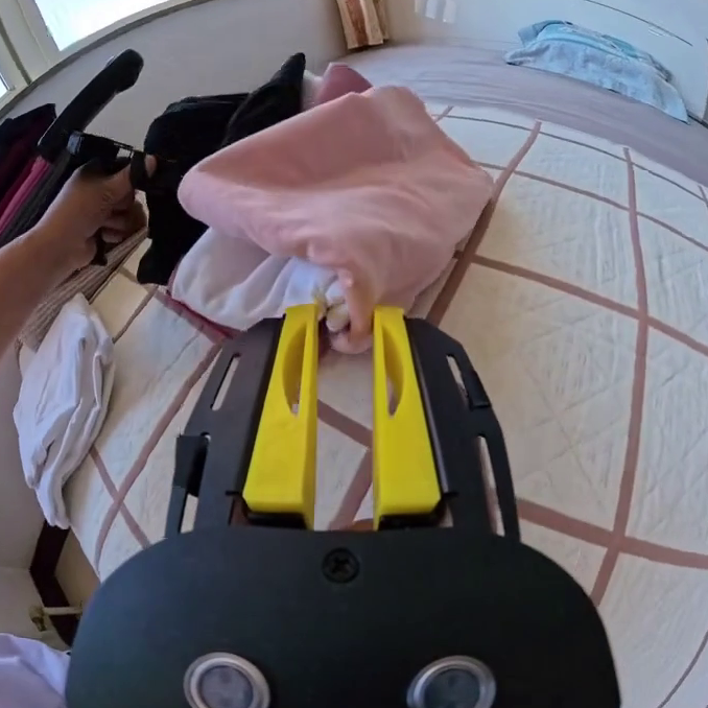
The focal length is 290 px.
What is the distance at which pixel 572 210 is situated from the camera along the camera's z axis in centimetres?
26.9

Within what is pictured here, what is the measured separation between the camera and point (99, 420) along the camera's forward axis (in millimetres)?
237

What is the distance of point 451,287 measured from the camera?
0.245 meters

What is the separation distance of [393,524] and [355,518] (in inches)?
5.17

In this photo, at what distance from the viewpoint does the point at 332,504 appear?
0.181 meters

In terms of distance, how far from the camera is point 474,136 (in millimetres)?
384

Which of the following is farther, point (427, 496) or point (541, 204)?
point (541, 204)

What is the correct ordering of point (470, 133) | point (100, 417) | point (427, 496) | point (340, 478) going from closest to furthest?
point (427, 496) < point (340, 478) < point (100, 417) < point (470, 133)

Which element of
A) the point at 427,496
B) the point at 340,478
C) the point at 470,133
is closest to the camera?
the point at 427,496

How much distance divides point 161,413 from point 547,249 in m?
0.413

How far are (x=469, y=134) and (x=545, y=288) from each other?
1.161 ft

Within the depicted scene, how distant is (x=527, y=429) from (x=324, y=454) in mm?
142

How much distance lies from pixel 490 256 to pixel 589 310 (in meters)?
0.105

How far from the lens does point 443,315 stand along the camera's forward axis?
233 mm

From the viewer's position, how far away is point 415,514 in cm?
6.2

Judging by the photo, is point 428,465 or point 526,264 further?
point 526,264

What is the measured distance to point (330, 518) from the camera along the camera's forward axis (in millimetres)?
177

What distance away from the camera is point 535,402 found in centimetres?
18.4

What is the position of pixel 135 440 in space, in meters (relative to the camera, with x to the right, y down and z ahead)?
(-0.216, 0.087, 0.235)

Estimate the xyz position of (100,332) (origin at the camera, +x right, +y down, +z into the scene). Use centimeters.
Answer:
(-27.2, -2.2, 24.4)

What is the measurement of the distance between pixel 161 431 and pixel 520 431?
0.299 meters

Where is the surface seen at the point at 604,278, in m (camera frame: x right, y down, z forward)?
(0.244, -0.072, 0.219)

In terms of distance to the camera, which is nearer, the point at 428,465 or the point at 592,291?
the point at 428,465
